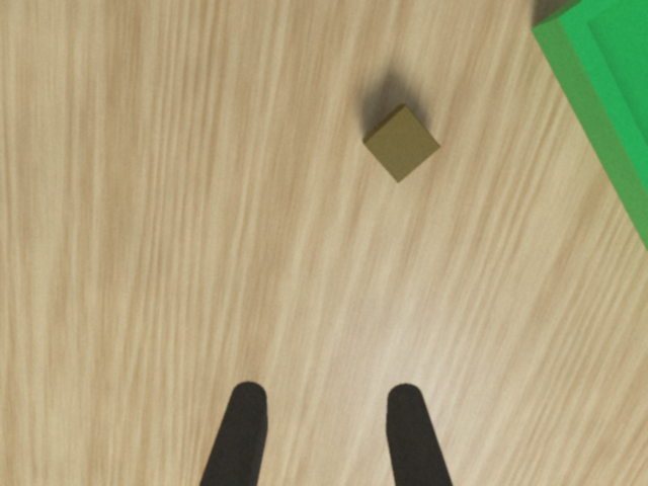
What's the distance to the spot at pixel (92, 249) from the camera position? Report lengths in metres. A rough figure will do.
0.23

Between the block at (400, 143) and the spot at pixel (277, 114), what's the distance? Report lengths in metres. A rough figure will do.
0.06

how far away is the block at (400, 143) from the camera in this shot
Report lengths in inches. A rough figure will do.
7

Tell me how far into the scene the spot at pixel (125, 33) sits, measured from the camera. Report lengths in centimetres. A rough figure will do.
20

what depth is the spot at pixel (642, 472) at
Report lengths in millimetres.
254

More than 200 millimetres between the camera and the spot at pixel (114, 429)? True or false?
True

